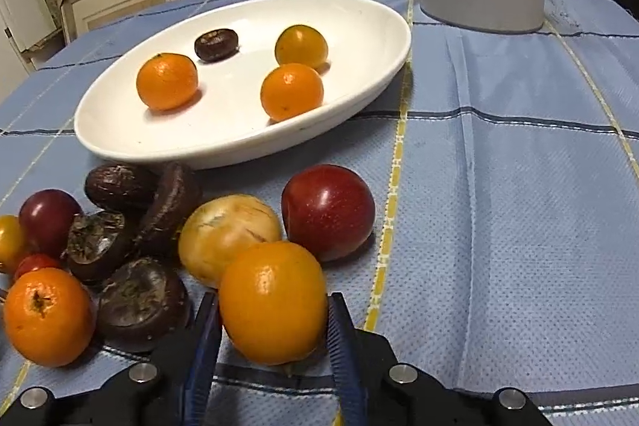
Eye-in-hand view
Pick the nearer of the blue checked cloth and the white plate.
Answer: That would be the blue checked cloth.
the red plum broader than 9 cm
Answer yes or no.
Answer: No
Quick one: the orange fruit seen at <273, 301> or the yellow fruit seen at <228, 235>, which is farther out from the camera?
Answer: Looks like the yellow fruit.
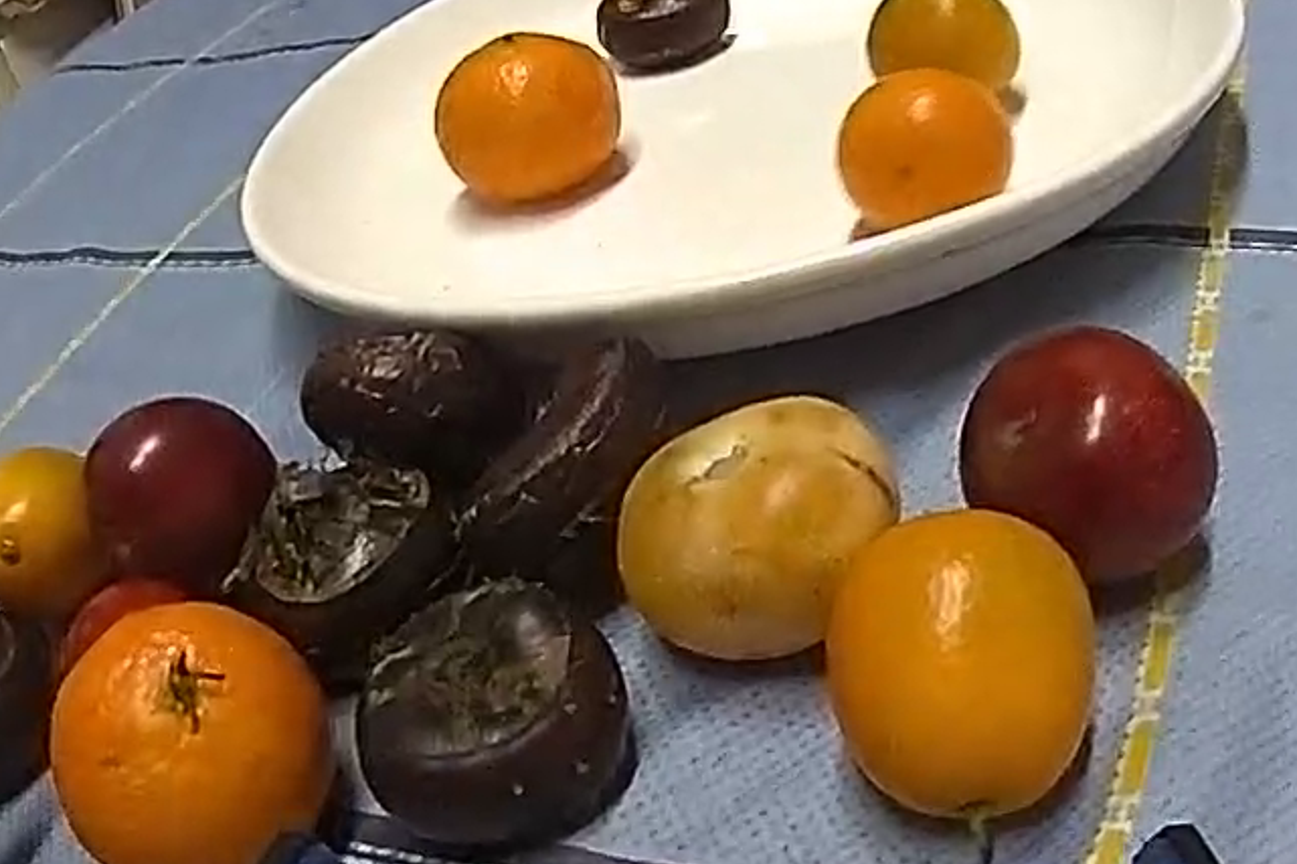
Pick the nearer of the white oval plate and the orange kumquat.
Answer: That would be the orange kumquat.
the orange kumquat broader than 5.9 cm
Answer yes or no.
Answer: No
